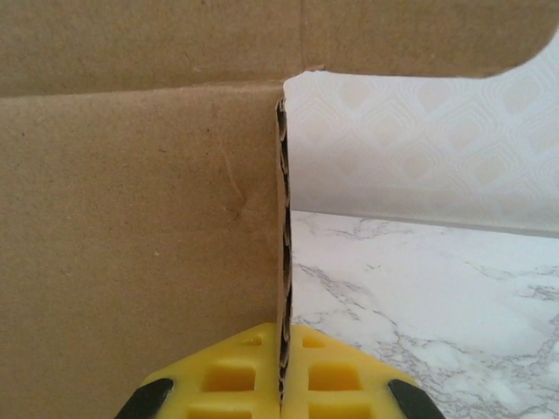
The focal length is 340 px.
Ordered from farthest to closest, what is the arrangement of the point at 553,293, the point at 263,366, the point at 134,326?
the point at 553,293
the point at 134,326
the point at 263,366

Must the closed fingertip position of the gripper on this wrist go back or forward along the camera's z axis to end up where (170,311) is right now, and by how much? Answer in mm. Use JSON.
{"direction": "forward", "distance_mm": 17}

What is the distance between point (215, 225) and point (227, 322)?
34mm

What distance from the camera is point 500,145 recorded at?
0.292 meters

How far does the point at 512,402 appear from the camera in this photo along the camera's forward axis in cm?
21.1

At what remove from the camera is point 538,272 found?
0.284m

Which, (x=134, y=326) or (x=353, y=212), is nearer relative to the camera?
(x=134, y=326)

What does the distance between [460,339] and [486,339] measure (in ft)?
0.058

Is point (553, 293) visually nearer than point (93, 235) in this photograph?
No

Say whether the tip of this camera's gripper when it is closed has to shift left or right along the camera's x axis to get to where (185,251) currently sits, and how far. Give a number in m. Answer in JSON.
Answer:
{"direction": "left", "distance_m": 0.028}

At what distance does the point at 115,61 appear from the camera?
0.080 metres

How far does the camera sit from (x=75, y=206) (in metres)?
0.098

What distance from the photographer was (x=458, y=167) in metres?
0.313

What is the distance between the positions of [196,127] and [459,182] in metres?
0.307

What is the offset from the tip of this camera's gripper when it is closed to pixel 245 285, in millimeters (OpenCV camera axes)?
(-11, -14, 10)

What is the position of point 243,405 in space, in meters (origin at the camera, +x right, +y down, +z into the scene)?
(-0.006, 0.032, 0.057)

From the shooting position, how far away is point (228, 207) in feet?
0.305

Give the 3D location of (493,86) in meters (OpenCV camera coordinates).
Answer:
(0.166, -0.097, 0.263)

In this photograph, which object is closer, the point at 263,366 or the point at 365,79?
the point at 263,366

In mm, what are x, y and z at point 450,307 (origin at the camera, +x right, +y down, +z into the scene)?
(132, 74, 264)

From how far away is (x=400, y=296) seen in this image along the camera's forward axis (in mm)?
275

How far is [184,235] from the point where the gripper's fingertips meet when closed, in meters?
0.041

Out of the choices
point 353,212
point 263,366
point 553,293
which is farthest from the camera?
point 353,212

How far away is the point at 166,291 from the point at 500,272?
286 mm

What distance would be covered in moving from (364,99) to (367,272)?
14.7 centimetres

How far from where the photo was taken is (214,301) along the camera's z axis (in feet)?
0.350

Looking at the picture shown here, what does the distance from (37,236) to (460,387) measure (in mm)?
246
